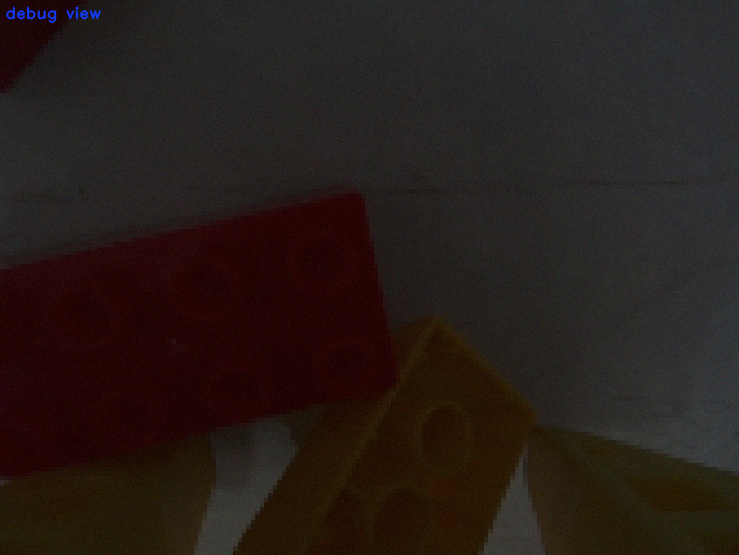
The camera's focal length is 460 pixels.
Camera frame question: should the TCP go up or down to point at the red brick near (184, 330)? up
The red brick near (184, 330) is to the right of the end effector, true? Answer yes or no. no
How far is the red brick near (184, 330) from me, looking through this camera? 0.066 meters
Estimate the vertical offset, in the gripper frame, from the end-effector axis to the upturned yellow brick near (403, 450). 0.011 meters up
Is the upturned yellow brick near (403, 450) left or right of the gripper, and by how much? 0.006 meters right
